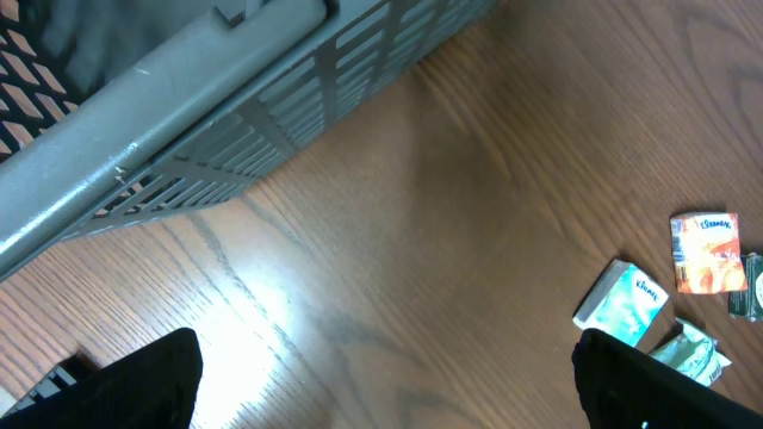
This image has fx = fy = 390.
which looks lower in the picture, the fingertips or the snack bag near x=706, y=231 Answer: the fingertips
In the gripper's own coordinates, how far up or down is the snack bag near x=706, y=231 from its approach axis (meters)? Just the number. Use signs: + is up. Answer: -0.097
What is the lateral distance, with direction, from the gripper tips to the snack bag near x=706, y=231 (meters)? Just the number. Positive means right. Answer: +0.298
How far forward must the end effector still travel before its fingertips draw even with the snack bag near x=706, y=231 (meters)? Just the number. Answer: 0.242
